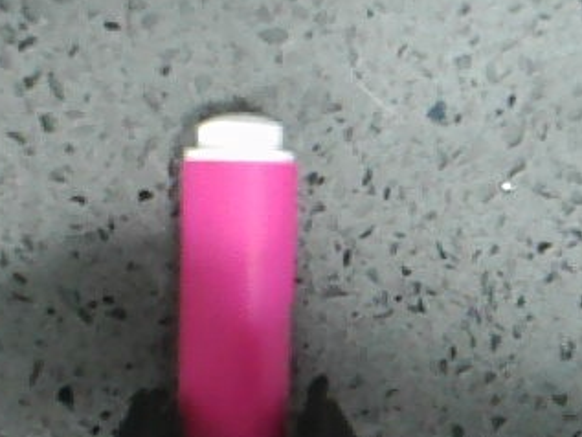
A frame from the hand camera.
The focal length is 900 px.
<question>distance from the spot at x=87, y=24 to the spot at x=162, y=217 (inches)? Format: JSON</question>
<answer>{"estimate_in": 1.1}</answer>
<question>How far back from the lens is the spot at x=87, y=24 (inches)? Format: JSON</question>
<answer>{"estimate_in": 4.6}</answer>
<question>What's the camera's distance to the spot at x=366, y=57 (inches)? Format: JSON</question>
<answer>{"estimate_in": 5.0}</answer>
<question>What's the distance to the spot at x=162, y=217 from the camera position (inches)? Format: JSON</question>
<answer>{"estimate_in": 4.8}</answer>
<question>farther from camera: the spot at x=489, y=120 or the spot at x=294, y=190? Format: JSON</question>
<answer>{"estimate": "spot at x=489, y=120"}</answer>
